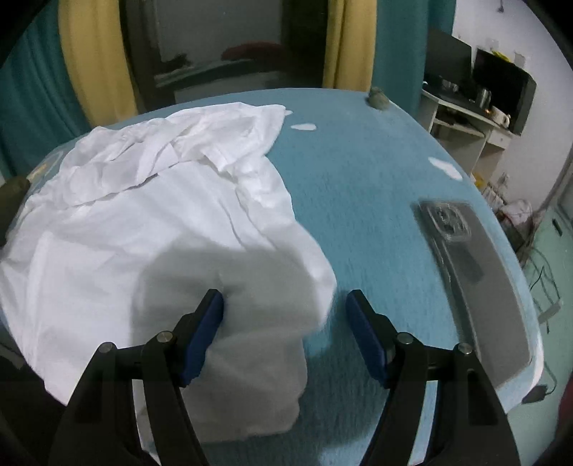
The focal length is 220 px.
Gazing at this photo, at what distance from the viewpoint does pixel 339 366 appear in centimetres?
9.4

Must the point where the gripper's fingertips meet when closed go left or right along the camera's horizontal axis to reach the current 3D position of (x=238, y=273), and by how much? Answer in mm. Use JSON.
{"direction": "left", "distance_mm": 29}

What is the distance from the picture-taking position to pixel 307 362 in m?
0.097

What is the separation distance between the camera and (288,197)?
16.5 cm

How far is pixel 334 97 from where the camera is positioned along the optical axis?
0.351 m

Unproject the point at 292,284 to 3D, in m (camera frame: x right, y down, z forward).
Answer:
(0.004, 0.024, 0.119)

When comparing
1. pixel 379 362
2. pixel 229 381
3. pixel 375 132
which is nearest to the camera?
pixel 379 362

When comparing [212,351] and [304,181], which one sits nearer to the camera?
[212,351]

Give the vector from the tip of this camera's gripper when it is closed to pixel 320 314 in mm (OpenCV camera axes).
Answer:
(17, 2, -21)

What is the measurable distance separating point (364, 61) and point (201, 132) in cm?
59.6

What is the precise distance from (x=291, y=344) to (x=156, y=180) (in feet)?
0.676

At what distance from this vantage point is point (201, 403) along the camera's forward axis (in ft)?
0.264

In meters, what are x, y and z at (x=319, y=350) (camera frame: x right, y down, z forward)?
(0.017, 0.056, 0.100)

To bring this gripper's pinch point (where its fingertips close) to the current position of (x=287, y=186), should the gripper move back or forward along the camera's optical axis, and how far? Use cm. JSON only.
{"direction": "forward", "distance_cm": 5.1}

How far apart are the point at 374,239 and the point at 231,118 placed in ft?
0.828

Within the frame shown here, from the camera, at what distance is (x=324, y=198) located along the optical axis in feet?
0.559

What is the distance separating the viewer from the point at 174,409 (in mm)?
41

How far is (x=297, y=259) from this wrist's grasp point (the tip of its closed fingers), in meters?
0.026

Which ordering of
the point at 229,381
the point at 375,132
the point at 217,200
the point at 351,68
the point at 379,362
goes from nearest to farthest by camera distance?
the point at 379,362 < the point at 229,381 < the point at 217,200 < the point at 375,132 < the point at 351,68

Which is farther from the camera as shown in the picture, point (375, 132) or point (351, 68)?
point (351, 68)

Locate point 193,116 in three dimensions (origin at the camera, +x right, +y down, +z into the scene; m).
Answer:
(-0.139, -0.188, 0.278)

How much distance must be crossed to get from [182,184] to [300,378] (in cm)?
18.8

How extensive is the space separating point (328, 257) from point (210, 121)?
25.9cm

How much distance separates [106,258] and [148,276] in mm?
57

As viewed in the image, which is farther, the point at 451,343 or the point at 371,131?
the point at 371,131

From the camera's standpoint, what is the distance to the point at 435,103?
0.588 m

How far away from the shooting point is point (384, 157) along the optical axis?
0.213 meters
